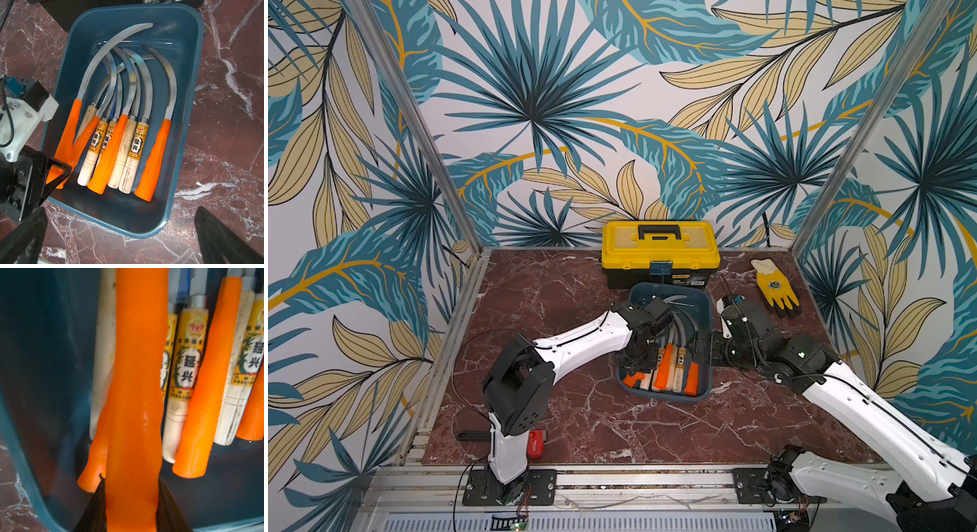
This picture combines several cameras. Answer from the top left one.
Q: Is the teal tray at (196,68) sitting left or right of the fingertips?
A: From the hand's current position, the teal tray at (196,68) is to the right.
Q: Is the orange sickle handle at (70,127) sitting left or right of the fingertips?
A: From the hand's current position, the orange sickle handle at (70,127) is to the left.
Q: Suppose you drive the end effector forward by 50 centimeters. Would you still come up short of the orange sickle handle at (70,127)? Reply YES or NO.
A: NO
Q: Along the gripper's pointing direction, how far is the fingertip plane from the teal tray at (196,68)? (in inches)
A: The forward offset of the teal tray at (196,68) from the gripper's fingertips along the gripper's pointing direction is 6.9 inches.
